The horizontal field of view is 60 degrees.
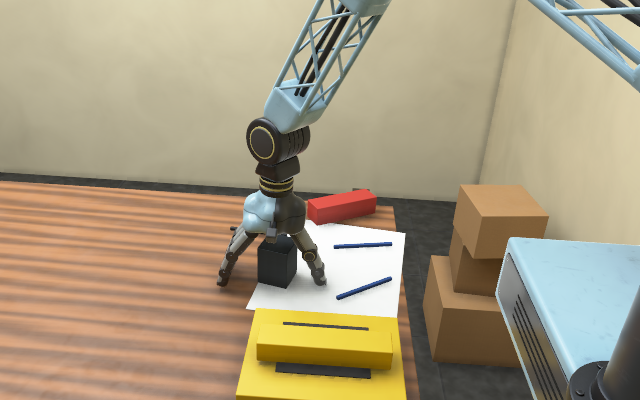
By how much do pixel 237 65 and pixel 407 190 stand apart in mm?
1136

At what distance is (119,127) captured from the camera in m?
2.997

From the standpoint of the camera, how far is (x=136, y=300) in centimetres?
101.0

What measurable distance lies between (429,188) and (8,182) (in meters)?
2.188

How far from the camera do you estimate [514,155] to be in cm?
247.9

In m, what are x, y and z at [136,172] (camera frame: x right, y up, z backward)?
(-1.031, 0.154, -3.120)

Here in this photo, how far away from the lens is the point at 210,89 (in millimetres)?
2872

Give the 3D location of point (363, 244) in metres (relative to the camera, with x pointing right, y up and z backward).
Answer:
(0.093, -0.096, -1.193)

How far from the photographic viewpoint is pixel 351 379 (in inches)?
31.80

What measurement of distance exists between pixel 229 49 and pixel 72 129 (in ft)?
3.267

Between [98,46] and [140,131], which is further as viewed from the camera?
[140,131]

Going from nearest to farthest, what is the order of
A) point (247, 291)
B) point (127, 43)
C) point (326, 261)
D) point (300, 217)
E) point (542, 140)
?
point (300, 217)
point (247, 291)
point (326, 261)
point (542, 140)
point (127, 43)

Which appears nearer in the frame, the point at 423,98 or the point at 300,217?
the point at 300,217

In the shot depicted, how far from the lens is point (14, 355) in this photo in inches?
34.55

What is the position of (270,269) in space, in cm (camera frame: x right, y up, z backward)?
(-9.3, -13.1, -104.5)

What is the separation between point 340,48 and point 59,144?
2727 millimetres

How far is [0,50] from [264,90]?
1.356 meters

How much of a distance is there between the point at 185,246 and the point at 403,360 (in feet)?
1.715

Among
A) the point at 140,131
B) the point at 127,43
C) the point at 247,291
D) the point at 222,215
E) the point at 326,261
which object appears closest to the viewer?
the point at 247,291

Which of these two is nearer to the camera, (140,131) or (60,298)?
(60,298)

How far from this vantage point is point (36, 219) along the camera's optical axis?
4.064ft

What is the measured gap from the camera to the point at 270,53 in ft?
9.088

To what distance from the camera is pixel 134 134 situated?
3.012 meters
